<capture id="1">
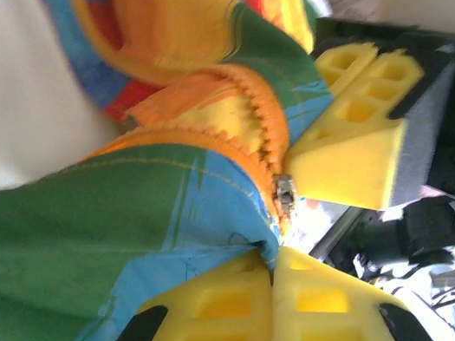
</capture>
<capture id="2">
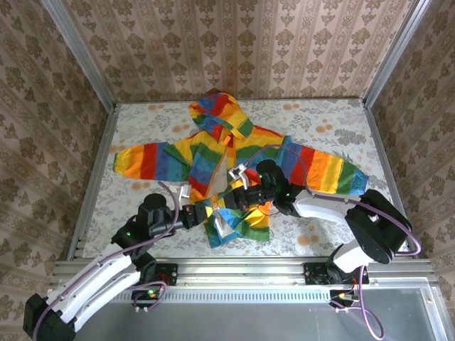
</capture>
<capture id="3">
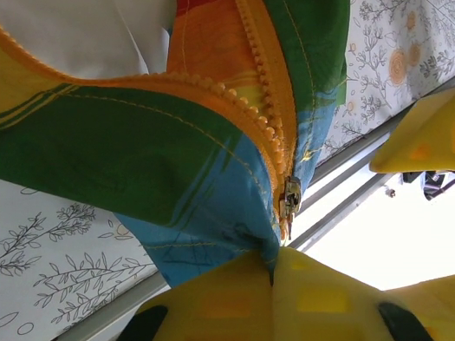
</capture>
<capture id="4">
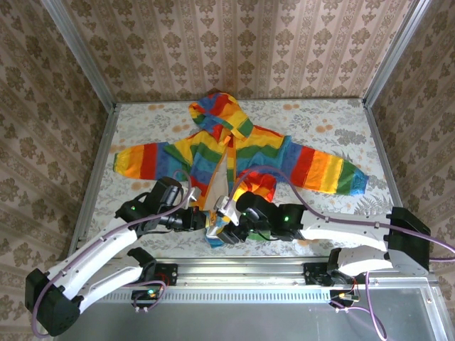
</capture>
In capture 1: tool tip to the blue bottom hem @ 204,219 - 2.5 centimetres
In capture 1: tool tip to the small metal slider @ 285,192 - 2.1 centimetres
